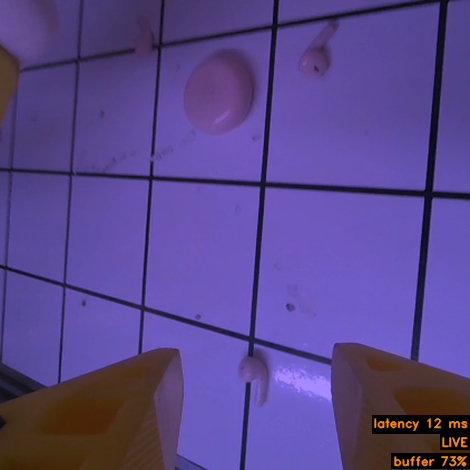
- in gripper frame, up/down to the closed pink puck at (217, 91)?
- up by 1.3cm
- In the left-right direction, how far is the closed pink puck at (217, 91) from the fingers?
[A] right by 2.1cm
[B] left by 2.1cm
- [B] left by 2.1cm
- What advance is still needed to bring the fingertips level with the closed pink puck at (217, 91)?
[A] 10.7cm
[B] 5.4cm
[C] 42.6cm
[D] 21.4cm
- [D] 21.4cm
